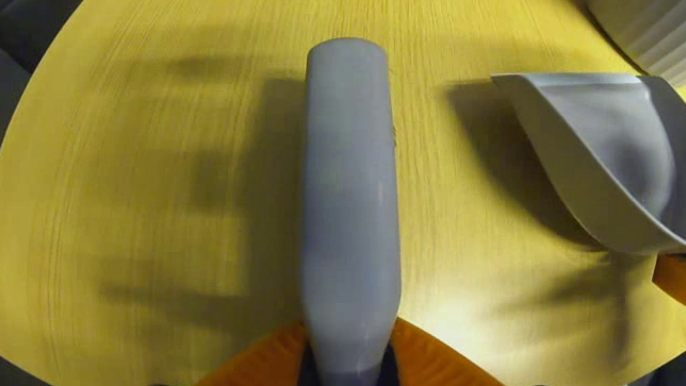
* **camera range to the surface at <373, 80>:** 12.4 cm.
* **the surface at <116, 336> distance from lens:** 14.9 cm.
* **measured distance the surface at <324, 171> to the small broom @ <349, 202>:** 1.5 cm.
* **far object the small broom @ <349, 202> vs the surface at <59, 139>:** The surface at <59, 139>.
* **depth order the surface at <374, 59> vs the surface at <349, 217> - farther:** The surface at <374, 59>.
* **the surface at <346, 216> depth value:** 10.7 cm.
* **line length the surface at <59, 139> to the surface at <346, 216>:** 21.3 cm.
